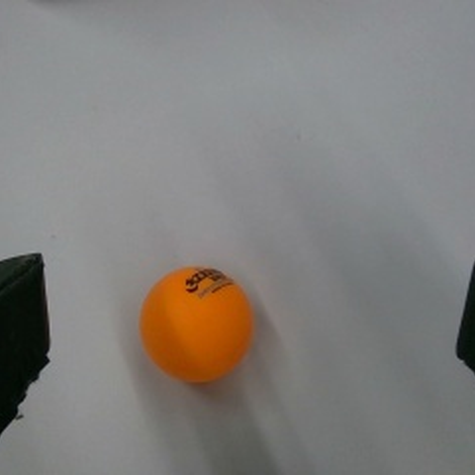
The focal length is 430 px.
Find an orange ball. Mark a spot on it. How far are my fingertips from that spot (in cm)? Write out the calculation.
Where the fingertips would meet: at (243, 262), depth ≈ 11.2 cm
Orange ball: at (196, 317), depth ≈ 13.7 cm
Ahead = object depth - fingertip depth = 13.7 - 11.2 = 2.5 cm
Right of the fingertips ≈ -1.3 cm
Down from the fingertips ≈ 1.9 cm
Straight-line distance = √(ahead² + right² + down²) = √(2.5² + (-1.3)² + 1.9²) = 3.4 cm
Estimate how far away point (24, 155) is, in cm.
20.8
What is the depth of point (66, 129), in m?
0.215
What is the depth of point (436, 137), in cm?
21.8
